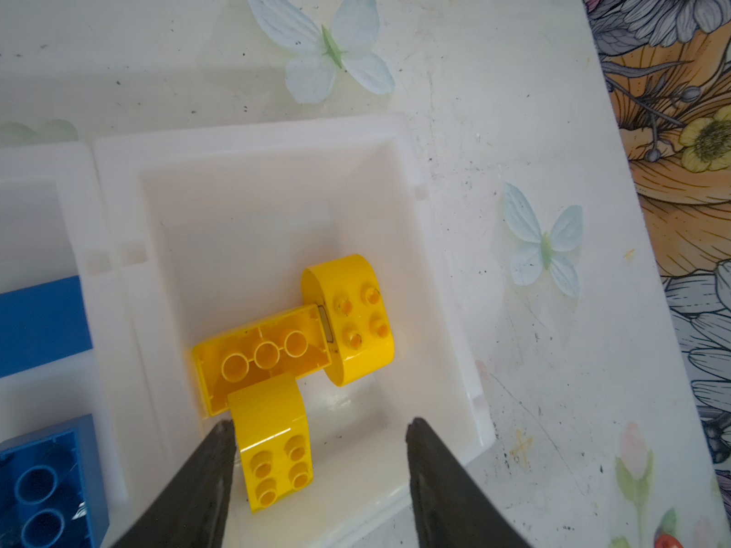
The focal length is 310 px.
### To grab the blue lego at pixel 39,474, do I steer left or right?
Left, that's it.

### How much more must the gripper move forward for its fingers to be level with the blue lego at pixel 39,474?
Roughly 1.5 centimetres ahead of the tips.

